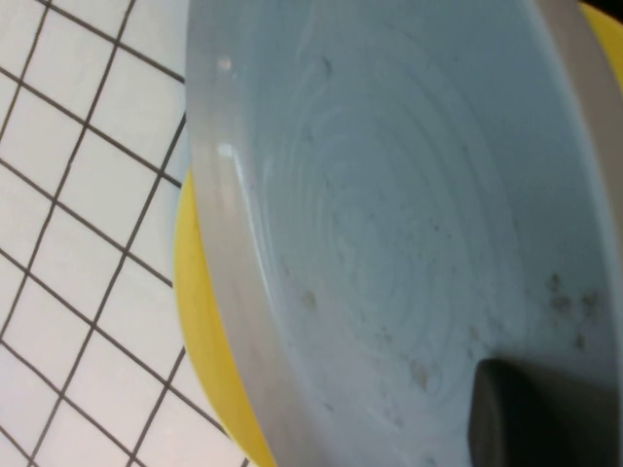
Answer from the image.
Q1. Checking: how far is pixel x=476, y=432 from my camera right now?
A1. I'd estimate 11.1 cm.

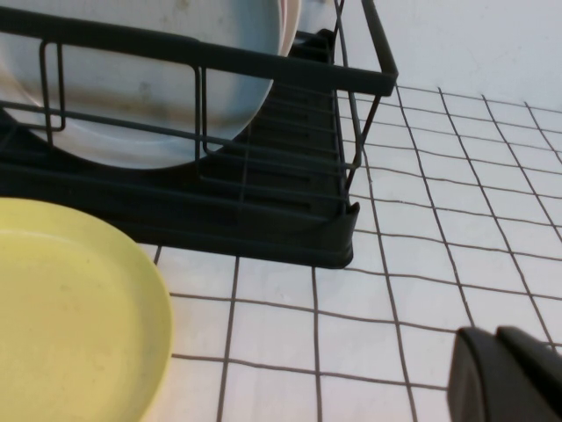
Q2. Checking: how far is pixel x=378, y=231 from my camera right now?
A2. I'd estimate 40.1 cm.

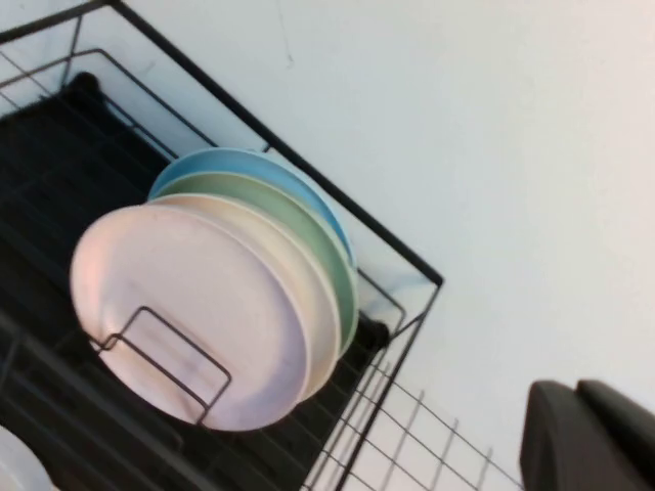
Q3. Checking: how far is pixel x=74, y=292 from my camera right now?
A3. I'd estimate 43.8 cm.

